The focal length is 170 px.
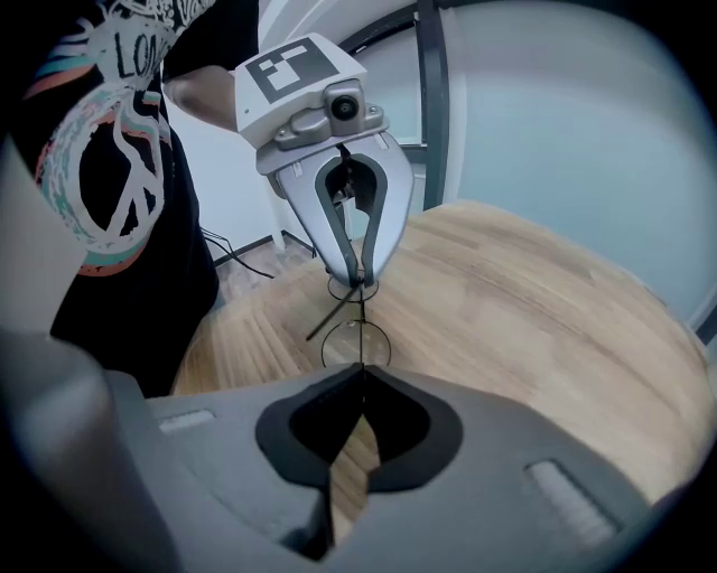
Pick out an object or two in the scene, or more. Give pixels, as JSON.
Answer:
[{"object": "wooden table", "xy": [539, 301]}, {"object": "black printed shirt", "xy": [113, 168]}]

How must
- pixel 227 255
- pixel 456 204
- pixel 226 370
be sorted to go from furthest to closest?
pixel 227 255 > pixel 456 204 > pixel 226 370

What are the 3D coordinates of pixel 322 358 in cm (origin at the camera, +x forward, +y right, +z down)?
(12.7, -3.1, 6.2)

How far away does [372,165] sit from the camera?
0.345ft

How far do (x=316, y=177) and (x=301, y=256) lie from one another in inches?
70.18

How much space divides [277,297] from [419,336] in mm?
161

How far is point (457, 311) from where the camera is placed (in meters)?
0.151

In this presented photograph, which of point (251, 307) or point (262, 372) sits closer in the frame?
point (262, 372)

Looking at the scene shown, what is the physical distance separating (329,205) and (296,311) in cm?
11.3

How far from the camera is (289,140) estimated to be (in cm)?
9.3

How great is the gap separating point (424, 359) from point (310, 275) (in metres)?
0.163

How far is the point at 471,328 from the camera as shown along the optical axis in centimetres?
13.5

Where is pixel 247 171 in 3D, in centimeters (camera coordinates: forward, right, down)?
(149.5, -127.4, -123.0)

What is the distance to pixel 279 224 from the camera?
1.919 metres

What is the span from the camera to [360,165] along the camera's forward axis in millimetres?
108

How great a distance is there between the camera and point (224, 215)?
1586mm

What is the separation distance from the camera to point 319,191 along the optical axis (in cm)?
10.6
